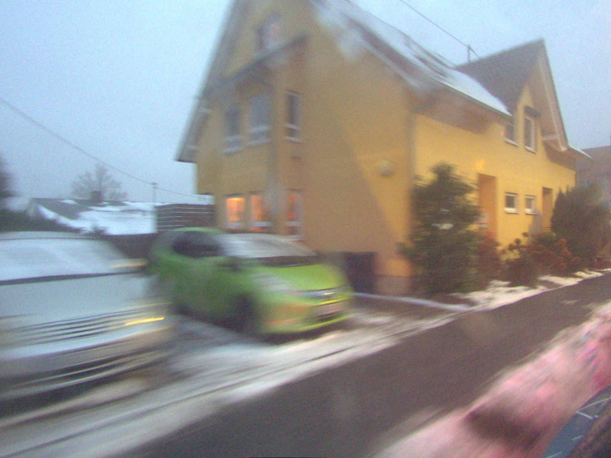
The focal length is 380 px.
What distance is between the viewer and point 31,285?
3312 millimetres

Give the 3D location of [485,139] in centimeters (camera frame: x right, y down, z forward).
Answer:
(524, -252, 1140)

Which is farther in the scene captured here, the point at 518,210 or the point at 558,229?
the point at 558,229

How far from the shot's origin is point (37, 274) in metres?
3.60

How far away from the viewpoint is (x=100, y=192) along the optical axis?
33899 mm

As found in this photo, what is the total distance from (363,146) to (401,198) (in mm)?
1653

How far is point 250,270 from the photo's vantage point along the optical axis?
501 cm

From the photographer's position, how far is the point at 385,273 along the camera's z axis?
9.06 meters

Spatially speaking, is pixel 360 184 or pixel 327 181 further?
pixel 327 181

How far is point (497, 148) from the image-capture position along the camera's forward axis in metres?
12.1

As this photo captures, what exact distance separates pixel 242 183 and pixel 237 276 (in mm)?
6902

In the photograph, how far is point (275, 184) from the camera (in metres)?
10.5

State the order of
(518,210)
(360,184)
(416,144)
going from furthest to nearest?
(518,210) → (360,184) → (416,144)

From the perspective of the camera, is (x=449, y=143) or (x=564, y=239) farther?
(x=564, y=239)

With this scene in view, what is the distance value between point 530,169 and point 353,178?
8167mm

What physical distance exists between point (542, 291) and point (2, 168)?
13.9 metres

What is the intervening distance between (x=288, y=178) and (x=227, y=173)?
8.89ft

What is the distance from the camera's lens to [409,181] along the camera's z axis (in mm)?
8568

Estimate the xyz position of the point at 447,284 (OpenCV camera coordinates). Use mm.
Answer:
(2827, 1065, 7792)

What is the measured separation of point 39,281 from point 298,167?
8.12m

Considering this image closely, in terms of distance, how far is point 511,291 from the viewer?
855 cm

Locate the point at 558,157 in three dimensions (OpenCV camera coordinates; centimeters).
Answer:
(1050, -290, 1640)

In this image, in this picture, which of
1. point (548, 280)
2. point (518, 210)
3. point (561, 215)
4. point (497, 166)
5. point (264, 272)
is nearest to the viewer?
point (264, 272)
